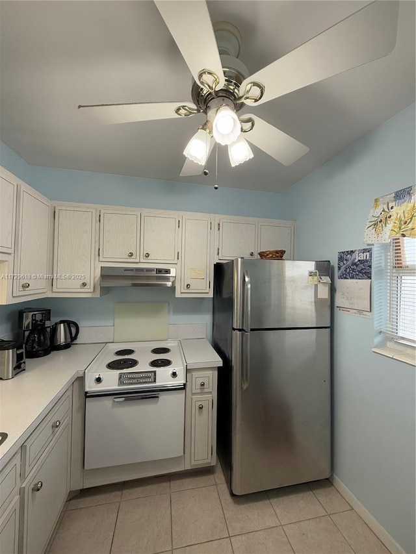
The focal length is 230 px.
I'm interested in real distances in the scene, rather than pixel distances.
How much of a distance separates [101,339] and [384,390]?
7.40 ft

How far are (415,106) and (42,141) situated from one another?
96.2 inches

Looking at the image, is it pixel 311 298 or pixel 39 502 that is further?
pixel 311 298

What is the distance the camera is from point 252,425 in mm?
1654

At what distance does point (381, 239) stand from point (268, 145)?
93 centimetres

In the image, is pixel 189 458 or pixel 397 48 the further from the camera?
pixel 189 458

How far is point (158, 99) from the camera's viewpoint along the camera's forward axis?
1.32 metres

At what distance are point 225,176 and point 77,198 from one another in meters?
1.43

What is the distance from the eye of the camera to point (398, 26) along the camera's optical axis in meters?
0.93

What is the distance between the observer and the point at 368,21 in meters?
0.61

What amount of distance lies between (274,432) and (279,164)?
2.14 m

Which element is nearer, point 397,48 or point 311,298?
point 397,48

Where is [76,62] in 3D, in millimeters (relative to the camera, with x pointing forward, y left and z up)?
(1101, 624, 1016)

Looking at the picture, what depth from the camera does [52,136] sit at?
1.67m

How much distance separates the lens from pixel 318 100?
51.0 inches

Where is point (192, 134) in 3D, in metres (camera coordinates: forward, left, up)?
(1.61, 0.11, 0.99)

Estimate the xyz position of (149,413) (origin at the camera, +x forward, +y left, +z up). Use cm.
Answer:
(167, 42, -98)

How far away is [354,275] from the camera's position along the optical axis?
1.65 m

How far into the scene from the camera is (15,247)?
1436 mm

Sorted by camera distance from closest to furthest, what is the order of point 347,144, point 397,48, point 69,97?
point 397,48 → point 69,97 → point 347,144

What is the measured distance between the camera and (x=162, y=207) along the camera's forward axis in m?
2.39

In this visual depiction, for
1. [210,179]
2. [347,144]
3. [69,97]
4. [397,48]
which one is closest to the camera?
[397,48]

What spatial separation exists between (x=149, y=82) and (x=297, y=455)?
258 centimetres
